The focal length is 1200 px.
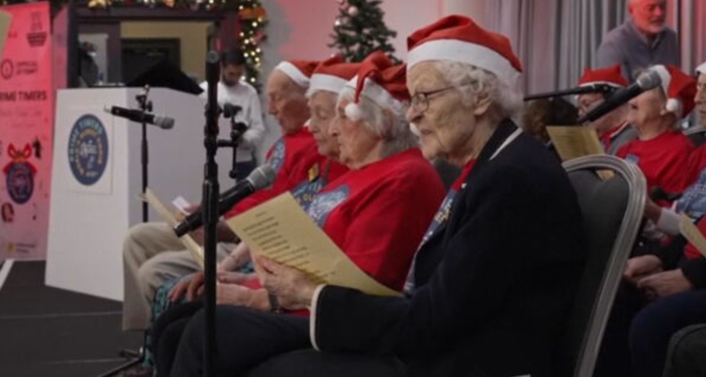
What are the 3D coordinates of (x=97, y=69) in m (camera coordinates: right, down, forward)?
(-2.13, -0.99, 9.98)

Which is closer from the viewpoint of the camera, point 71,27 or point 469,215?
point 469,215

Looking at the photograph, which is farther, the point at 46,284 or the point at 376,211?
the point at 46,284

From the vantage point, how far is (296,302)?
216 cm

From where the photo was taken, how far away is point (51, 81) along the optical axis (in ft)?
26.2

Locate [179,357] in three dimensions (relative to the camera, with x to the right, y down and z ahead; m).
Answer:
(-0.35, 0.33, 2.38)

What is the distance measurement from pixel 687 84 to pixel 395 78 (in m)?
1.28

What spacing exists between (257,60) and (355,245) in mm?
8108

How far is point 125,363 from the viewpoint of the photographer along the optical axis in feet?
15.2

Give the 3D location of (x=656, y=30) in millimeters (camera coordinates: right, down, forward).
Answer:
(1434, -746, 5656)

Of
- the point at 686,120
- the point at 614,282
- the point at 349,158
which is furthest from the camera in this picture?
the point at 686,120

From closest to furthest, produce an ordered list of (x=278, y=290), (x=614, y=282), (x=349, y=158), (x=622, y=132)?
(x=614, y=282) → (x=278, y=290) → (x=349, y=158) → (x=622, y=132)

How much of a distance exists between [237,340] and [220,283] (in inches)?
30.5

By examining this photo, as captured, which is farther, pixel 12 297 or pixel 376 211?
pixel 12 297

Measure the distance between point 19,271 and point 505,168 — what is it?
640cm

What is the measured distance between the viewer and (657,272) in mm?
2992

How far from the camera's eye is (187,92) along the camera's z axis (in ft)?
20.8

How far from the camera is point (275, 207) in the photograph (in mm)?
2068

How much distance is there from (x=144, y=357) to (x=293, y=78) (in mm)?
1189

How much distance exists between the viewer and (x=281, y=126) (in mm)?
4066

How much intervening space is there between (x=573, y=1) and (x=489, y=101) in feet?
19.6

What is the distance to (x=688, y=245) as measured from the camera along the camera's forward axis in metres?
2.99

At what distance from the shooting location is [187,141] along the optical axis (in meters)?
6.38
